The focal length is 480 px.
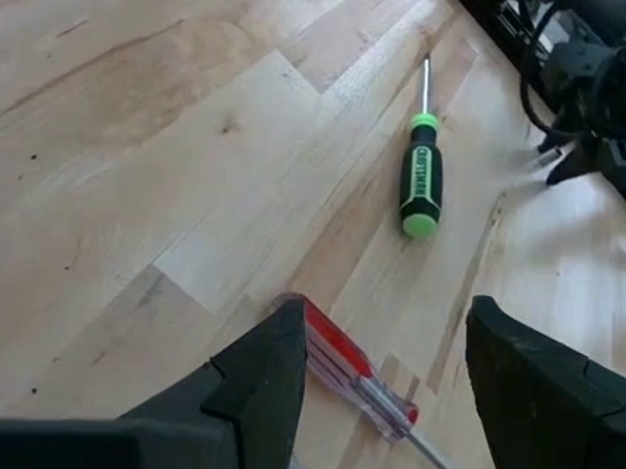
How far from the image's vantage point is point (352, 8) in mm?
412

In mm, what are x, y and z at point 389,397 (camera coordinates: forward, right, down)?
(243, 40, 85)

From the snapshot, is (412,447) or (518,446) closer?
(518,446)

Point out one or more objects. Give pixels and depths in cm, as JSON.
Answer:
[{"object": "red driver", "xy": [358, 377], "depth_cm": 23.5}]

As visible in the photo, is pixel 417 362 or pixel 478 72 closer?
pixel 417 362

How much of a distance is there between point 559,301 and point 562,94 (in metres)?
0.183

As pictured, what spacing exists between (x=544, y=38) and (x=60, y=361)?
65.6 cm

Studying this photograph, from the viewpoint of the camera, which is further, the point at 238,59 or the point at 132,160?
the point at 238,59

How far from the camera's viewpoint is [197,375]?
0.070m

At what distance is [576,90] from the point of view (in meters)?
0.398

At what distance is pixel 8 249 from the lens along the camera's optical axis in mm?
194

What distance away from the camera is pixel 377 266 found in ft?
0.989

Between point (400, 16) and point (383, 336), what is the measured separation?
0.327 m

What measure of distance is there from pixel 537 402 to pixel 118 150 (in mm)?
221

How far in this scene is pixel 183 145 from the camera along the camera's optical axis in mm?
259

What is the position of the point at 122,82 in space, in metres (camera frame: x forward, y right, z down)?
(0.254, -0.098, -0.079)

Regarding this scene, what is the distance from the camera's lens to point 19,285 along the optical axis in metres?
0.192

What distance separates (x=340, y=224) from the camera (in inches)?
11.74
